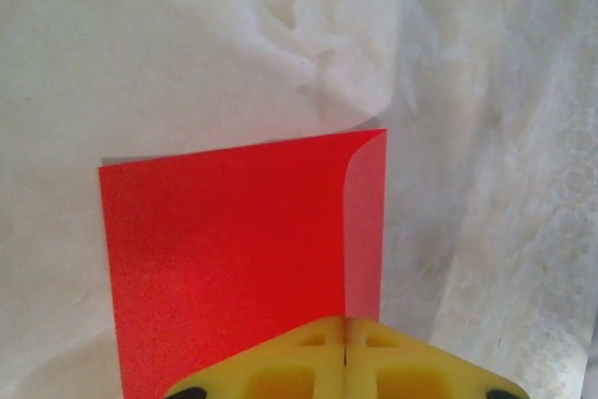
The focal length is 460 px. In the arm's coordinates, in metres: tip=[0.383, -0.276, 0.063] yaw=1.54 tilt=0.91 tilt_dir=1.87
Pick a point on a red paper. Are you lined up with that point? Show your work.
Red paper: pixel (240, 246)
Spot straight below the gripper: (251, 298)
Error right in the image ≈ 0.000 m
Error up in the image ≈ 0.013 m
Image right, in the arm's axes = (cos(yaw), sin(yaw)) = (cos(1.54), sin(1.54)) = (0.031, 1.000)
Image up, in the arm's axes = (-sin(yaw), cos(yaw)) = (-1.000, 0.031)
Move = error right * image right + error up * image up = 0.000 * (0.031, 1.000) + 0.013 * (-1.000, 0.031) = (-0.013, 0.000) m
Target = tip + move = (0.383, -0.276) + (-0.013, 0.000) = (0.370, -0.276) m
Distance to move = sqrt((-0.013)^2 + 0.000^2) = 0.013 m
Lined up (within 0.02 m)? 0.013 < 0.02, so yes
